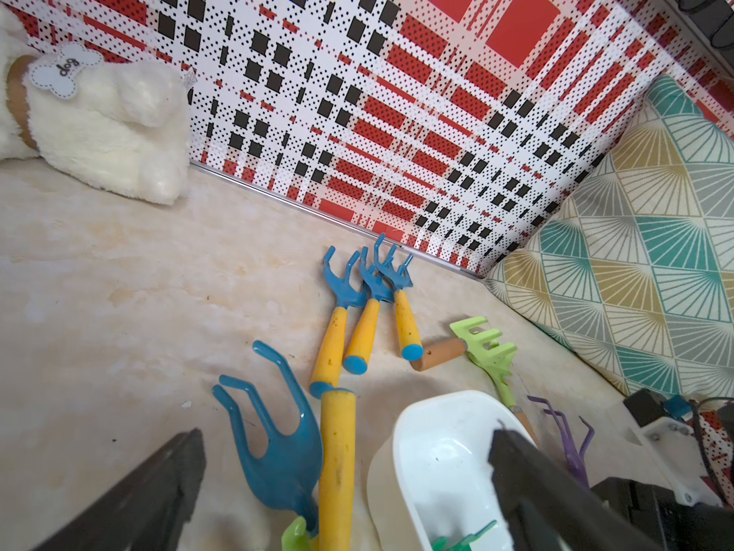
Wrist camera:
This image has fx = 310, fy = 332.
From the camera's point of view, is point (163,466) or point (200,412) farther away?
point (200,412)

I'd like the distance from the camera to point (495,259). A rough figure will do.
roughly 72 cm

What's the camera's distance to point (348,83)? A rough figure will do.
roughly 45 cm

